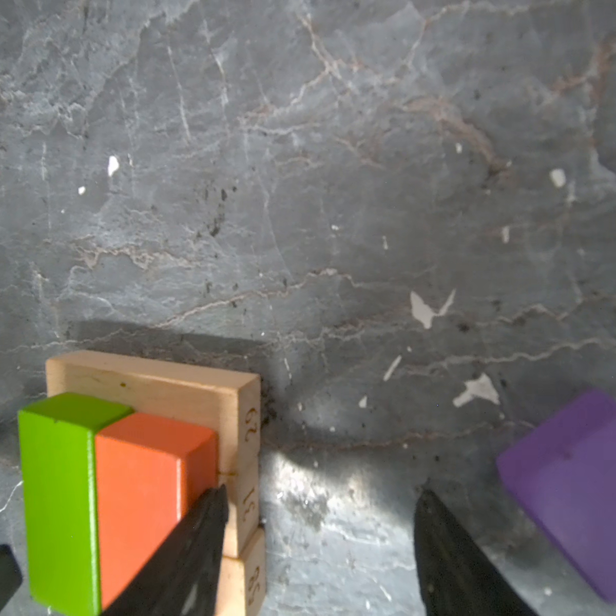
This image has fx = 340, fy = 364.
[request] Rotate the picture 90 degrees clockwise: which edge, top or bottom, is the purple block at (x=592, y=478) now closer to?
[reply] bottom
[request] If the left half of the photo were blacked out, could you still see the purple block at (x=592, y=478)?
[reply] yes
